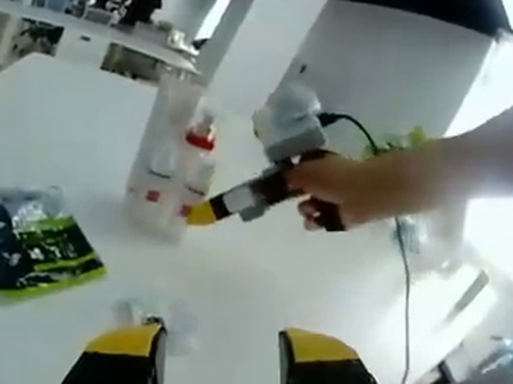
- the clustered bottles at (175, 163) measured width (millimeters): 94
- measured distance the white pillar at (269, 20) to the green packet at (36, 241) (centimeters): 283.4
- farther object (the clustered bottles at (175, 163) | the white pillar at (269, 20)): white pillar
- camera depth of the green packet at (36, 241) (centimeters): 26.4
